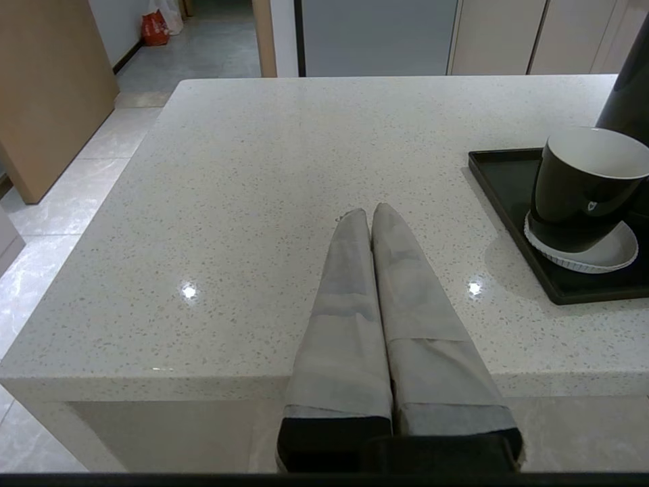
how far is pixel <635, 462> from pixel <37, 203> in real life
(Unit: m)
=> 2.28
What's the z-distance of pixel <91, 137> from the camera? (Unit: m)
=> 2.37
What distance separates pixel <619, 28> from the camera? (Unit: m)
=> 1.80
